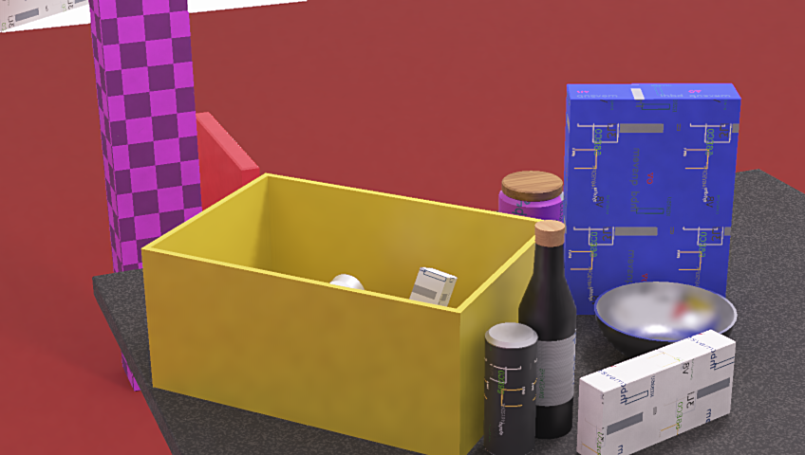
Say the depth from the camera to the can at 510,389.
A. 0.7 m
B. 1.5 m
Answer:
B
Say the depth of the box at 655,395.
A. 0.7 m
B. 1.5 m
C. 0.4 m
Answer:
B
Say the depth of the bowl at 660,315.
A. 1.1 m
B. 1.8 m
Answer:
B
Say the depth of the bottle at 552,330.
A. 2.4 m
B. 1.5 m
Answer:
B
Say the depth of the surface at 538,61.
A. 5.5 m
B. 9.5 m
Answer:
A
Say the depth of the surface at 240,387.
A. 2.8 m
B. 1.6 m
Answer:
B
